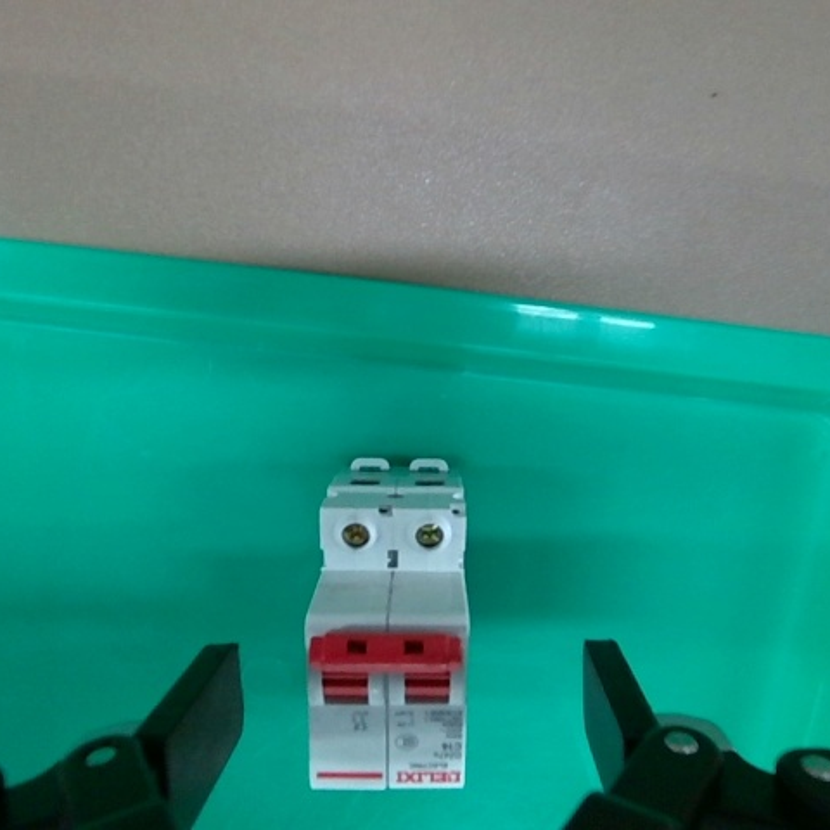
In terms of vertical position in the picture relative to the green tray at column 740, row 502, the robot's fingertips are further down.
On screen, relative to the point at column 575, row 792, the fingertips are higher.
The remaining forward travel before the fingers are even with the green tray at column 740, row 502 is 1.8 inches.
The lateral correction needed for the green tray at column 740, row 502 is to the right.
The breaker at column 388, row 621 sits 1.1 inches from the gripper's fingertips.
